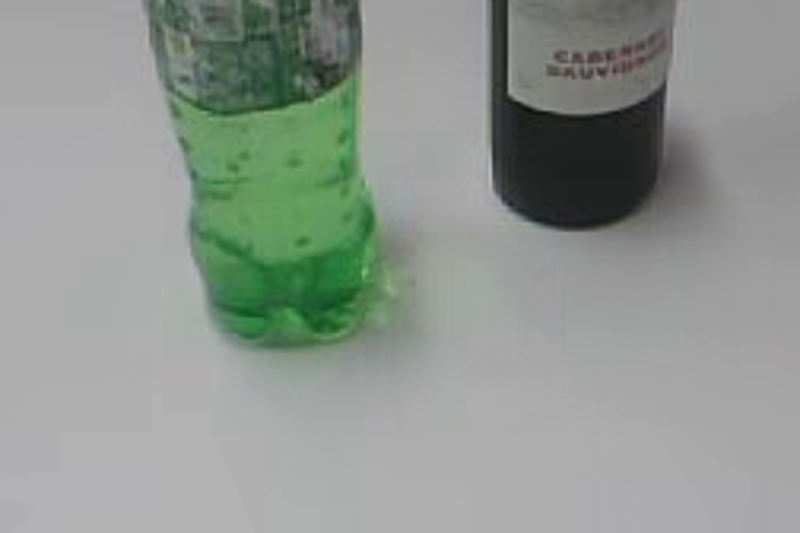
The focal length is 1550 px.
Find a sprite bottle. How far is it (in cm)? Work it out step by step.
Location: (255, 77)
Edge pixels: (152, 39), (361, 25)
Apparent size = sqrt((361 - 152)^2 + (39 - 25)^2) = 209 px
Actual size: about 5.8 cm
Depth = focal length * actual size / apparent size = 1550 * 5.8 / 209 = 43.0 cm
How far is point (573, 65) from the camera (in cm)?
48.9
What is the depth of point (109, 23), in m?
0.648
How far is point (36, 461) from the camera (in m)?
0.479
